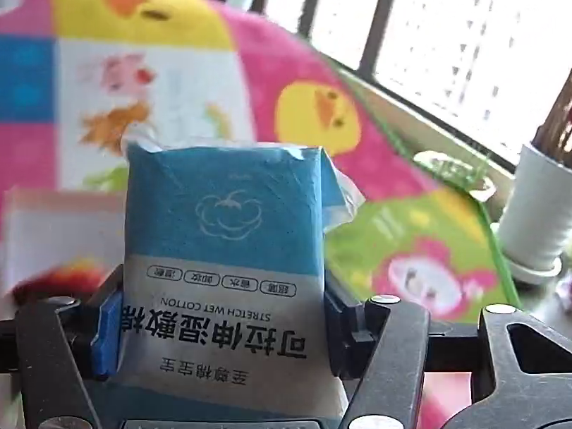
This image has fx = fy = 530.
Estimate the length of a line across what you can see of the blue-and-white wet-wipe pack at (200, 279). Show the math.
True size ~ 4.7 cm
Edge pixels: (124, 275), (323, 288)
Apparent size = sqrt((323 - 124)**2 + (288 - 275)**2) = 199 px
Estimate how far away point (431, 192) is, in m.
0.57
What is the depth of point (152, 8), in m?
0.58
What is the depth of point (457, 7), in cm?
232.8
